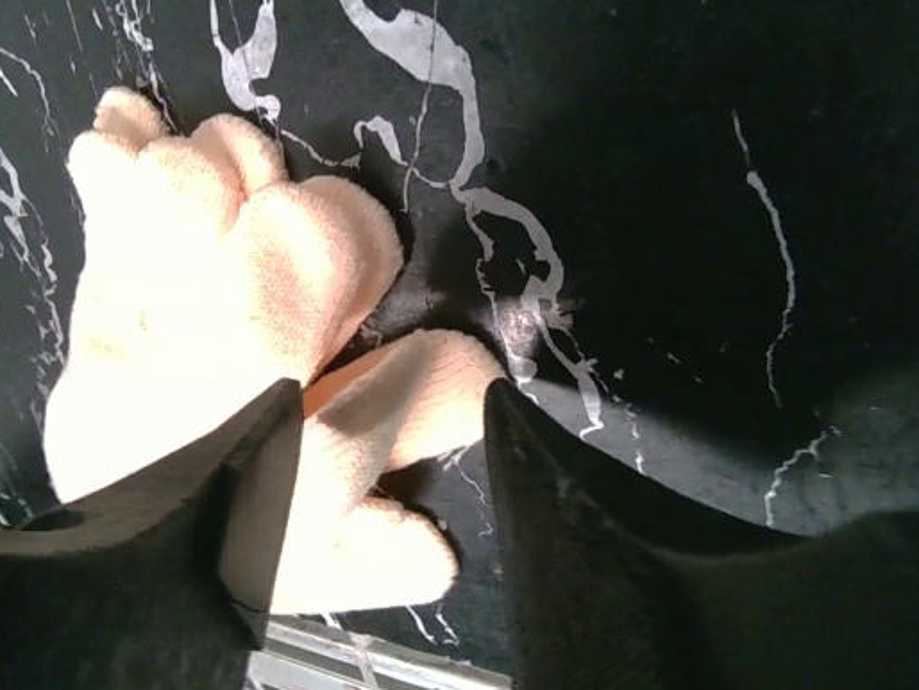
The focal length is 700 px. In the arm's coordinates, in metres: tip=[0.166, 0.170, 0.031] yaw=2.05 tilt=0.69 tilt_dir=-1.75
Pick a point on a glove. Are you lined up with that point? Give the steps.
Glove: at (231, 276)
Spot straight below the gripper: (423, 369)
Gap right in the picture ≈ -0.046 m
Gap up in the picture ≈ 0.016 m
Picture right, in the arm's axes = (cos(yaw), sin(yaw)) = (cos(2.05), sin(2.05)) = (-0.461, 0.887)
Picture up, in the arm's axes = (-sin(yaw), cos(yaw)) = (-0.887, -0.461)
Move = gap right · picture right + gap up · picture up = -0.046 · (-0.461, 0.887) + 0.016 · (-0.887, -0.461) = (0.007, -0.048) m
Goal = tip + move = (0.166, 0.170) + (0.007, -0.048) = (0.173, 0.122) m
Distance to move = √(0.007² + (-0.048)²) = 0.049 m
Lined up (within 0.02 m)? 0.049 ≥ 0.02, so no
